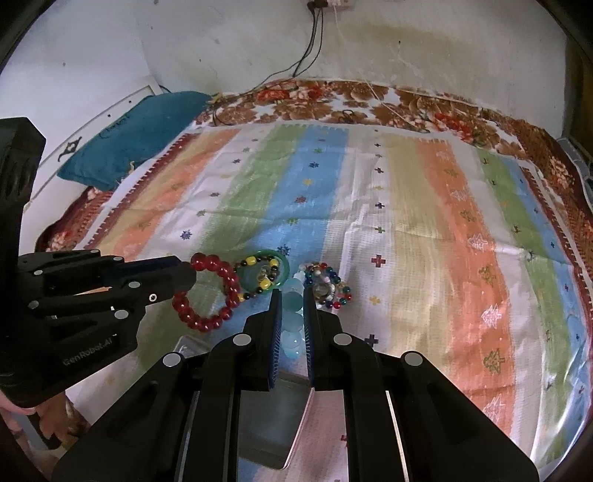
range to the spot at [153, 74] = 0.80 metres
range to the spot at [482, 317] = 0.22 metres
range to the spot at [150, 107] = 0.69 metres
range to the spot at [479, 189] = 0.39 metres
